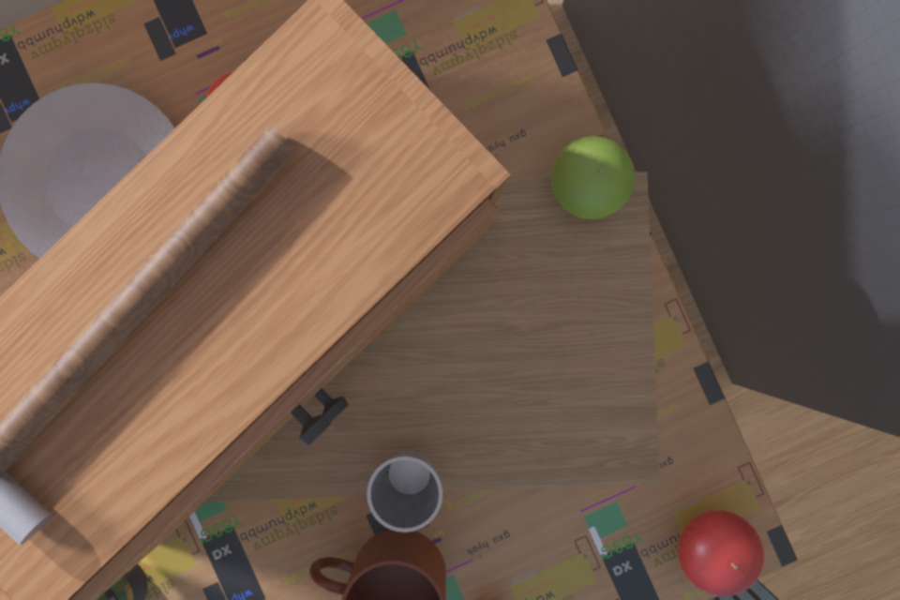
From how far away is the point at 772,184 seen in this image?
3.767ft

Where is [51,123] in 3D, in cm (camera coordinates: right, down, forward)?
(-38.2, -16.9, 86.5)

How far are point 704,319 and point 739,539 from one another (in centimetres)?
98.5

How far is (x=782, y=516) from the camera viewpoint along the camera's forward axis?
5.809 ft

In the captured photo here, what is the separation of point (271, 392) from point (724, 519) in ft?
1.47

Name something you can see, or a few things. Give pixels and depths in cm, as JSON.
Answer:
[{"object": "mug", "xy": [389, 576], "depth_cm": 87.7}]

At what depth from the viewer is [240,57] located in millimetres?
878

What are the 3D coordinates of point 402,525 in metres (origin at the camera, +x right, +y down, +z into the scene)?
(-0.041, 0.198, 0.792)

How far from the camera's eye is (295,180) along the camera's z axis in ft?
2.05

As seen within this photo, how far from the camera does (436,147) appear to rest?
2.051 ft

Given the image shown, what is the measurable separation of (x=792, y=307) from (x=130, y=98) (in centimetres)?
90.6

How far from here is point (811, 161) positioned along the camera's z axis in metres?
1.01

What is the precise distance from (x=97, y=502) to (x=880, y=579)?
163.2 centimetres

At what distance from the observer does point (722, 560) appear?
81.0 cm

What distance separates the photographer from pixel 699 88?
1.25 metres

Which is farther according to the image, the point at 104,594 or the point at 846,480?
the point at 846,480

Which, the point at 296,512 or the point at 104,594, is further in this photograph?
the point at 296,512

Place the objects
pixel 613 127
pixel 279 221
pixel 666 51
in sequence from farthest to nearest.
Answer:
pixel 613 127 > pixel 666 51 > pixel 279 221
